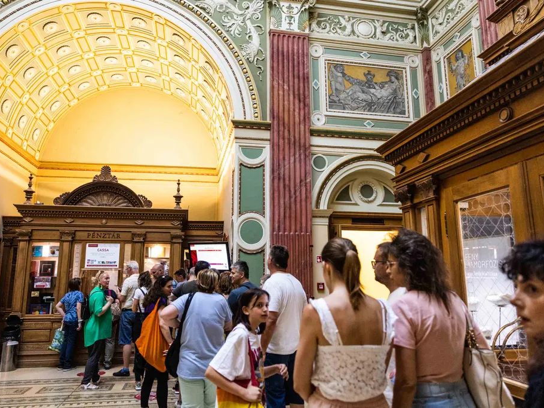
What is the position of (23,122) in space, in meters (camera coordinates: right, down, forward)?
(-7.11, -2.33, 11.88)

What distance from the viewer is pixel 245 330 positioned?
249 cm

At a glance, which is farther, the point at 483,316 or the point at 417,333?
the point at 483,316

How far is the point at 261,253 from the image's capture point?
888 centimetres

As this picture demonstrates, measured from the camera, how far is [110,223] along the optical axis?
32.0 ft

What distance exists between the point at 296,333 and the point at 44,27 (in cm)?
993

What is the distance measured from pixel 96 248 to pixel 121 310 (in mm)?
2651

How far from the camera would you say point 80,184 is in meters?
13.7

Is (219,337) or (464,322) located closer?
(464,322)

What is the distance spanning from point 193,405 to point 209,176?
11517 millimetres

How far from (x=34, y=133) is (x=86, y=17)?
451 cm

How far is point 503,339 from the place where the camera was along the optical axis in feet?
10.1

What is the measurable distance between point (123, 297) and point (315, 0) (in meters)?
7.95

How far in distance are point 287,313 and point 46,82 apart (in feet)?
37.4

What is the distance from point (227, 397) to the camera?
2.40 metres

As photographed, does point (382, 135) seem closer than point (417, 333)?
No

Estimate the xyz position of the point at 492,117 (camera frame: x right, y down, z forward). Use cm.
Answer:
(177, -69, 328)

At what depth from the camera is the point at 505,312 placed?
3.17 m

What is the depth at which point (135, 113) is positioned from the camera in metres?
14.3

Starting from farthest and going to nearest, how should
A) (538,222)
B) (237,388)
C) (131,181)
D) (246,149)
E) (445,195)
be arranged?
(131,181) > (246,149) > (445,195) > (538,222) > (237,388)

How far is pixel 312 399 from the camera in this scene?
186 cm

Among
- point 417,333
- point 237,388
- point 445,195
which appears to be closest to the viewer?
point 417,333

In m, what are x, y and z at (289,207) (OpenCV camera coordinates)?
(0.39, 0.08, 9.10)
